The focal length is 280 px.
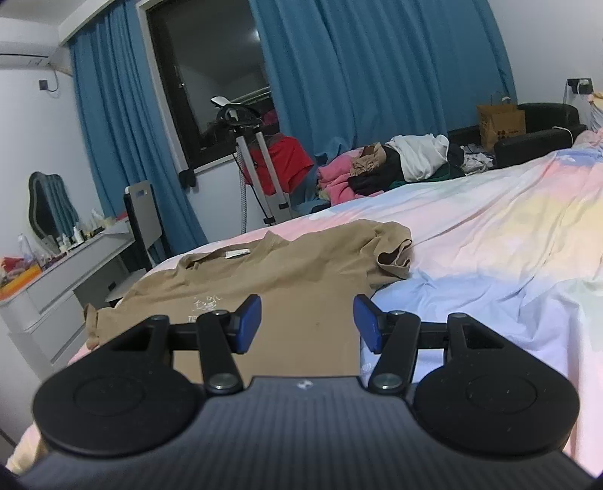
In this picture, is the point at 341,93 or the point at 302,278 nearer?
the point at 302,278

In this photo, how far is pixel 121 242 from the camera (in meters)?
1.403

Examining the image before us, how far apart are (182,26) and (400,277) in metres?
2.188

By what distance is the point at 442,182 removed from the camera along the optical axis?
2.182 ft

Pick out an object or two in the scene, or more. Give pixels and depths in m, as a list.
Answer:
- chair (143, 215): 1.295 m

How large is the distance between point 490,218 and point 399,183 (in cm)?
74.6

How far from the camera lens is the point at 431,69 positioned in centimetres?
133.7

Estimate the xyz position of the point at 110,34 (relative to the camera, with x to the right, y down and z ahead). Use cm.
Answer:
(-141.6, -144.6, 125.1)

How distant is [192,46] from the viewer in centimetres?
154.8

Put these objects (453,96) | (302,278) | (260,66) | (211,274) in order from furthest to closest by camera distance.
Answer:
(260,66) → (453,96) → (211,274) → (302,278)

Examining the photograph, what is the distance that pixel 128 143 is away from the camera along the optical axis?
5.105ft

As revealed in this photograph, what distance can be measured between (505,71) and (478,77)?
263 millimetres

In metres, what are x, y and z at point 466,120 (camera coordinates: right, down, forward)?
(1.005, -0.712, 1.451)

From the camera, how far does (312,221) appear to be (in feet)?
2.056

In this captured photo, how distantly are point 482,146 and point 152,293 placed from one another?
69.15 inches

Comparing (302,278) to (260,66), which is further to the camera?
(260,66)

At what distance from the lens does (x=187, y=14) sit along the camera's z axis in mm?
1438

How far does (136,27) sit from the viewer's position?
1.264m
